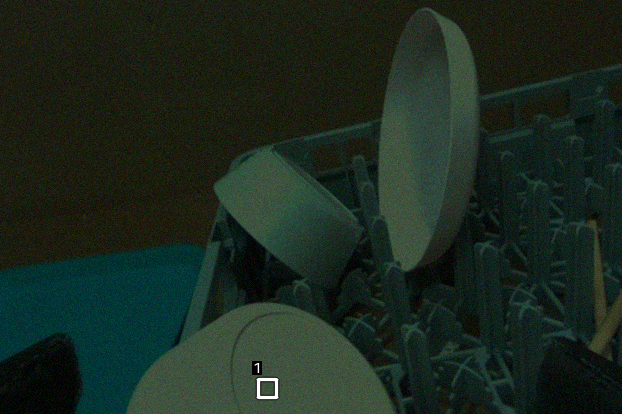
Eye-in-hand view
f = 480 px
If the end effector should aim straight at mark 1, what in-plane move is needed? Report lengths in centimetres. 1.5 to the left and 7.4 down
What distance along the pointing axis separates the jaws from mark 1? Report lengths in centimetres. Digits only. 6.1
